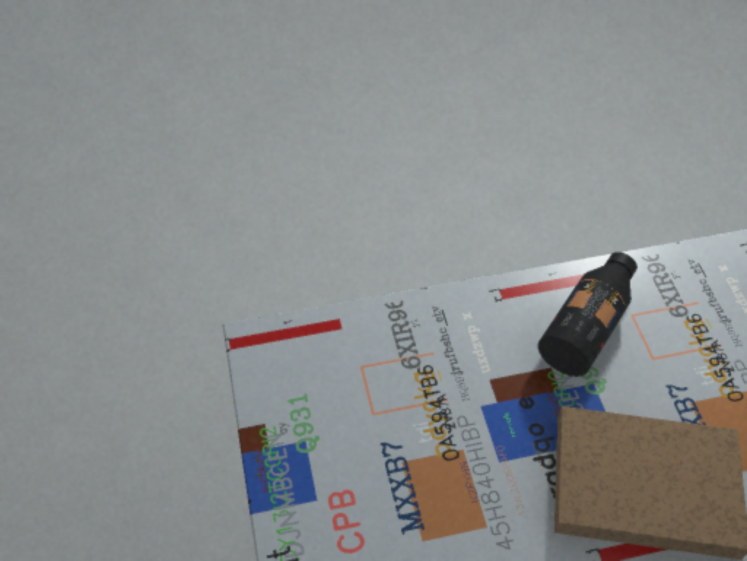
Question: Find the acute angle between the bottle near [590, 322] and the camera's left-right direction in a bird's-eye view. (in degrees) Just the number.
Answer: 56

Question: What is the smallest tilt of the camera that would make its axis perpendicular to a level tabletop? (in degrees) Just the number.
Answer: 37

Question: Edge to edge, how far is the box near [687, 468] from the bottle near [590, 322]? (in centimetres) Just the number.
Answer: 3.9

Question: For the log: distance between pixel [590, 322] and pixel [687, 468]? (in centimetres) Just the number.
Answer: 15.3

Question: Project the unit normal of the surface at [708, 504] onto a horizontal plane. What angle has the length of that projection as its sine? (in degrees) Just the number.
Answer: 0

